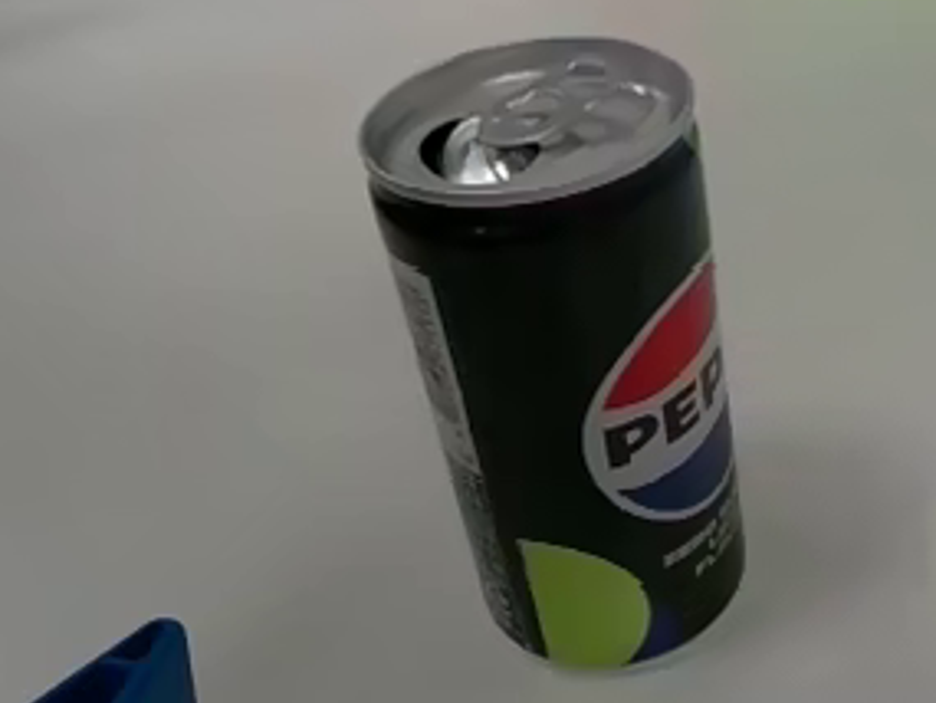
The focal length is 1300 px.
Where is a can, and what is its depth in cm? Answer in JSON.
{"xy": [553, 264], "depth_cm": 18.9}
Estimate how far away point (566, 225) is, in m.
0.186
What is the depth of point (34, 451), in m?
0.312
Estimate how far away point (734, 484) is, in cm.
24.0
